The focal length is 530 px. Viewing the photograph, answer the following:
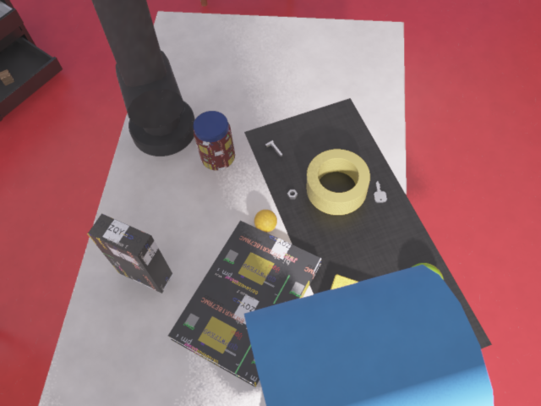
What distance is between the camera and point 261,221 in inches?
37.15

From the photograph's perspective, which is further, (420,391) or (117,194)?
(117,194)

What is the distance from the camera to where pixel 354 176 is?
1007 mm

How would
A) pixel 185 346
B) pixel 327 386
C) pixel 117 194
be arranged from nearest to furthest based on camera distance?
pixel 327 386
pixel 185 346
pixel 117 194

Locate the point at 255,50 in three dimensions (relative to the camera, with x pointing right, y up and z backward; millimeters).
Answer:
(-34, 348, -1200)

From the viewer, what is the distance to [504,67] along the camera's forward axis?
205.3cm

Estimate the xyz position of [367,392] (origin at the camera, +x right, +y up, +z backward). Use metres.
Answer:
(0.045, -0.089, -0.247)

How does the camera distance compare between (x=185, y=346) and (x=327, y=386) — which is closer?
(x=327, y=386)

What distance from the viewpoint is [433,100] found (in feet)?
6.526

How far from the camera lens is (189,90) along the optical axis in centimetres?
115.1

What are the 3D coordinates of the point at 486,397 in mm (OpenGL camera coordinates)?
(103, -93, -252)

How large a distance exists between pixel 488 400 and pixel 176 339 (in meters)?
0.672

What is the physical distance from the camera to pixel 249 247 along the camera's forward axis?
0.934m

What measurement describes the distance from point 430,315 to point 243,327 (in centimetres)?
63.4

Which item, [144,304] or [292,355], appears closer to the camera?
[292,355]

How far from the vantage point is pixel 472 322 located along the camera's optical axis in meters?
0.879

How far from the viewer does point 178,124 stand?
1.062 metres

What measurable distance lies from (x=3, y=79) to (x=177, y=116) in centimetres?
141.4

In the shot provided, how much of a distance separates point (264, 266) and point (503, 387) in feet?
3.178

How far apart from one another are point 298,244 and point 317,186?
4.41 inches

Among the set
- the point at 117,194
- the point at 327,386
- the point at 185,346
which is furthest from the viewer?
the point at 117,194

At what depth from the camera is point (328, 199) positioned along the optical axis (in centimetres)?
94.9

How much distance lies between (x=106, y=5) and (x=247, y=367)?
1.936 ft
